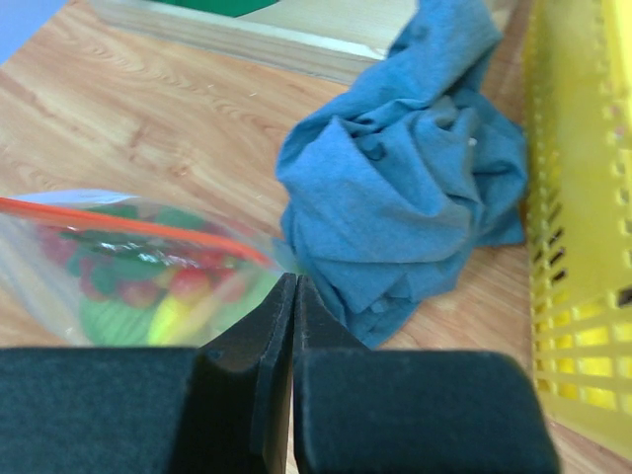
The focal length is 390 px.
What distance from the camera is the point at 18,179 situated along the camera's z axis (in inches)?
20.01

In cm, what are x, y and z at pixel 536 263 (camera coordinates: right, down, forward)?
(18.8, 2.4, 32.1)

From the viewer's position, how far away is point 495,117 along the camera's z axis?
34.9 centimetres

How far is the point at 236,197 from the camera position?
439mm

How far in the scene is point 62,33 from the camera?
2.006 feet

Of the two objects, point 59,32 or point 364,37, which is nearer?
point 364,37

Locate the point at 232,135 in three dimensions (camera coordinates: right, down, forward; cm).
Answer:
(-9.9, -12.2, 47.4)

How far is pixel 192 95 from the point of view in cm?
51.1

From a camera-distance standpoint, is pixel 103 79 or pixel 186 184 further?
pixel 103 79

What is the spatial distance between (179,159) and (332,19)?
27.7 cm

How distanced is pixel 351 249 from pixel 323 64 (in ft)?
0.867

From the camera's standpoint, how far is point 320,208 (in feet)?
0.996

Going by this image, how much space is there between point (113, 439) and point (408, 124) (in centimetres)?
27.8

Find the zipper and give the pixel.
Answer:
[129, 230]

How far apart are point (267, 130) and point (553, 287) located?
34.3 centimetres

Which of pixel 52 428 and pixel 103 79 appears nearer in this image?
pixel 52 428

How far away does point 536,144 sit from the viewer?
32.9cm

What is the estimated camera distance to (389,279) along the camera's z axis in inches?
12.56
